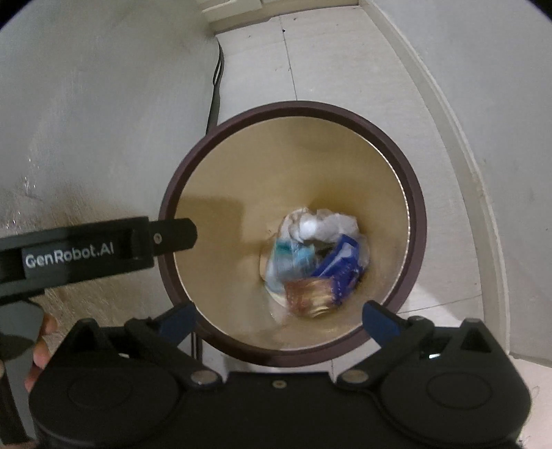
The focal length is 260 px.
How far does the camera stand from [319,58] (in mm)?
563

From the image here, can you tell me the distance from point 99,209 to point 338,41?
0.73 metres

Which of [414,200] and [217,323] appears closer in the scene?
[414,200]

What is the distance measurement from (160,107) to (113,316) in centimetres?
34.7

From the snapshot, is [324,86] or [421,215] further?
[324,86]

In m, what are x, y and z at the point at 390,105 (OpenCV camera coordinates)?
(0.246, -0.304, 0.489)

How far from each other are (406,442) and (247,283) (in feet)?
1.13

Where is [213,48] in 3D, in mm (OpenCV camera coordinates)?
(-200, -557, 577)

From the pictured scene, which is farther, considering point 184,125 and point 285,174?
point 184,125

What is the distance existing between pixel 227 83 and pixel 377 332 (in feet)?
2.36

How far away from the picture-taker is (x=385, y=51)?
52.7cm

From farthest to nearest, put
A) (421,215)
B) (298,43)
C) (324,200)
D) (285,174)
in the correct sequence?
(298,43)
(324,200)
(285,174)
(421,215)

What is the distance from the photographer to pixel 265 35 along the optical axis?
2.089 feet

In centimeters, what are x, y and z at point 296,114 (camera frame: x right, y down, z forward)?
(1.5, -12.5, 23.6)

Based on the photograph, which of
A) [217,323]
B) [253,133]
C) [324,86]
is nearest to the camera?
[217,323]

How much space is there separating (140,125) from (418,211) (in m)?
0.39

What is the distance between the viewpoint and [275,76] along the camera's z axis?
576 millimetres

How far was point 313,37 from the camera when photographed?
1.940ft

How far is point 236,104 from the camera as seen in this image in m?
0.58

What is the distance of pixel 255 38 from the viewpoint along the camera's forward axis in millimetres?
642

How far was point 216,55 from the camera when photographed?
0.59m

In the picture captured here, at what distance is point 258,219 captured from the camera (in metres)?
0.39

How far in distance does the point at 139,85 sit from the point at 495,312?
712mm
